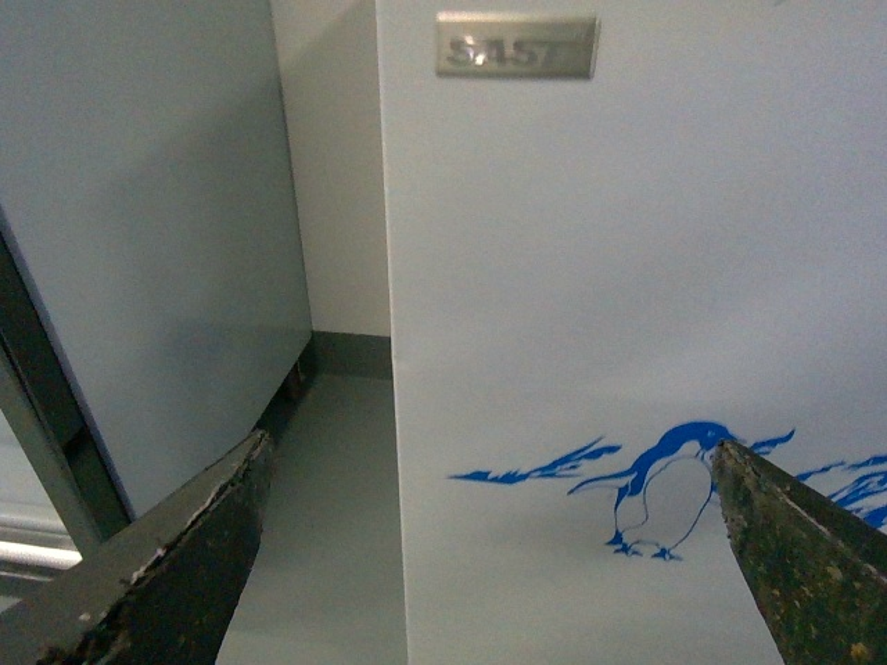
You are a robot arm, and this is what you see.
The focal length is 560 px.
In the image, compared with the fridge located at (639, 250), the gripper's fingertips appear lower.
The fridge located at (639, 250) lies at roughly 28.2 centimeters from the camera.
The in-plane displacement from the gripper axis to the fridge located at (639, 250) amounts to 9.2 centimeters right and 3.2 centimeters down.
